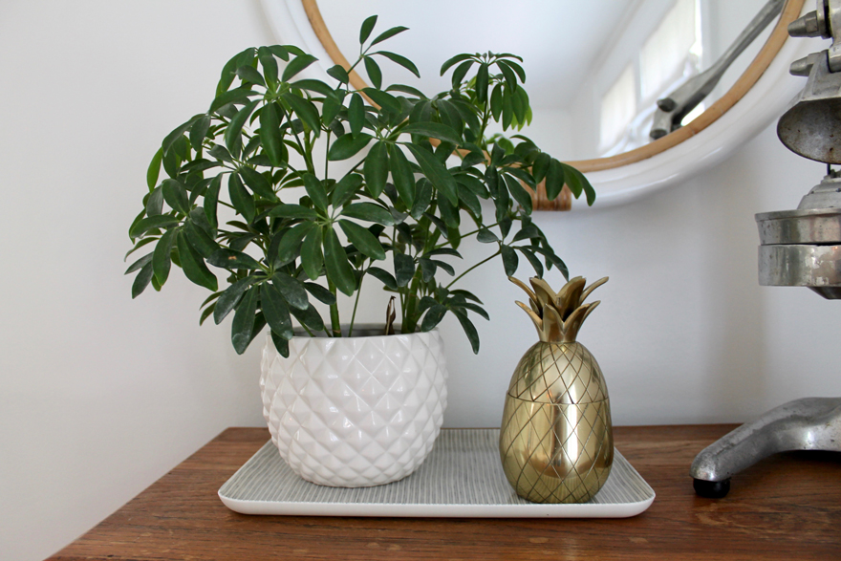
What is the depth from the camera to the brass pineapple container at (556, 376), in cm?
58.5
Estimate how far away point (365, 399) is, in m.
0.616
